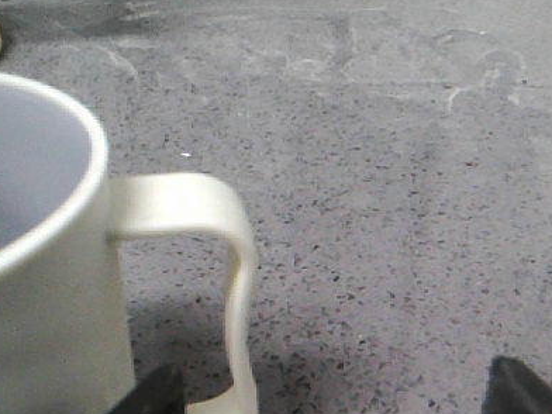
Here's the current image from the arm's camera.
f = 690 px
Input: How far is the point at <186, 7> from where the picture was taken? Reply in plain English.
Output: 0.456 meters, roughly.
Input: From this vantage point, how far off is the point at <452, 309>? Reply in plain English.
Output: About 0.229 meters from the camera.
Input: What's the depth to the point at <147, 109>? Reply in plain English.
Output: The camera is 0.341 meters from the point at <147, 109>.
